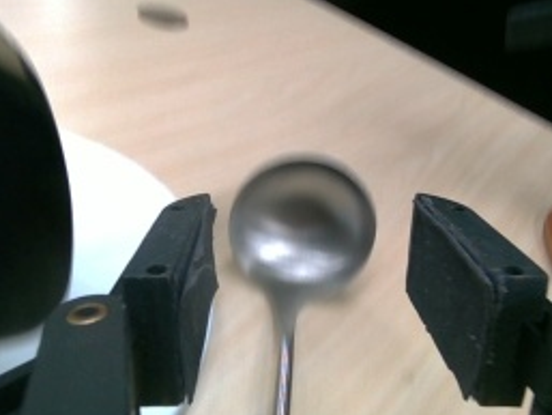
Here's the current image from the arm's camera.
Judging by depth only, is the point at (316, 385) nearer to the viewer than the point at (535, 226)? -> Yes.
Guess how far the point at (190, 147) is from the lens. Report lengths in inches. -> Around 11.6 inches.
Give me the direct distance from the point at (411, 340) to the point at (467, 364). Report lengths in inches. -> Around 6.3 inches.
